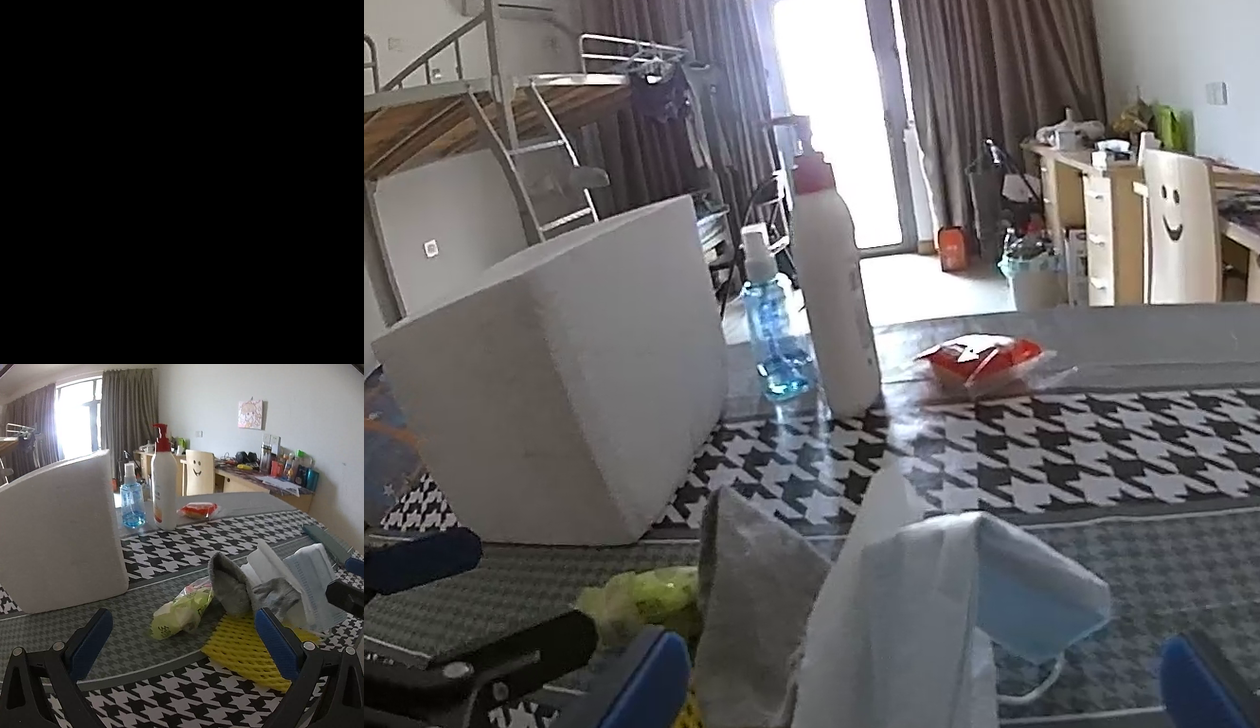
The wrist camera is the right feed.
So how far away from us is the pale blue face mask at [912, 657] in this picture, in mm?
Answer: 119 mm
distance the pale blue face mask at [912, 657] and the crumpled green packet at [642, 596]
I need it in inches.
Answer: 5.3 in
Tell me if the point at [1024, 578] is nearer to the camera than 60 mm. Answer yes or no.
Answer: No
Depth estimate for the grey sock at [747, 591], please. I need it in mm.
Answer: 188 mm
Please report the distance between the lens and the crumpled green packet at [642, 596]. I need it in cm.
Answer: 21.3 cm
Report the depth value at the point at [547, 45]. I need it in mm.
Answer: 3325 mm
